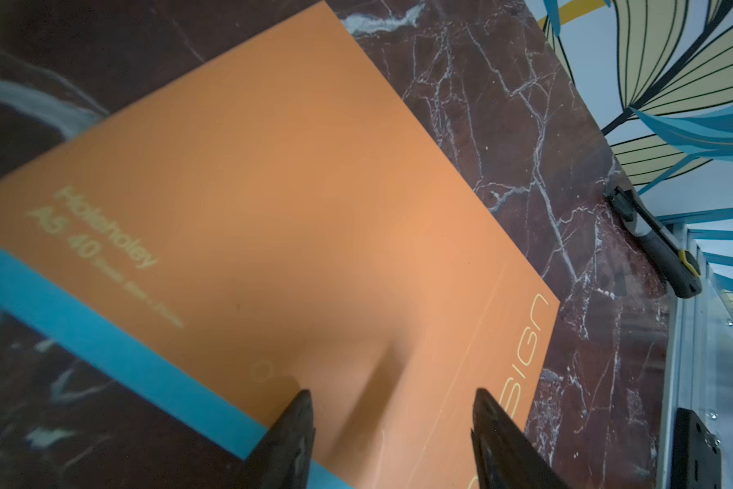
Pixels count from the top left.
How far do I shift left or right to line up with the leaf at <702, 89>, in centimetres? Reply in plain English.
That's 30.2 cm to the right.
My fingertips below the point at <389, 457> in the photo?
No.
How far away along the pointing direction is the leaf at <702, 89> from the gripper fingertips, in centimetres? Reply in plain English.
23.8 cm from the fingertips.
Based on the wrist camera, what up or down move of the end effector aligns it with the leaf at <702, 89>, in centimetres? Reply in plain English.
Nudge it 9.4 cm up.
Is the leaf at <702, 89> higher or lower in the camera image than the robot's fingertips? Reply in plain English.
In the camera image, the leaf at <702, 89> appears higher than the robot's fingertips.
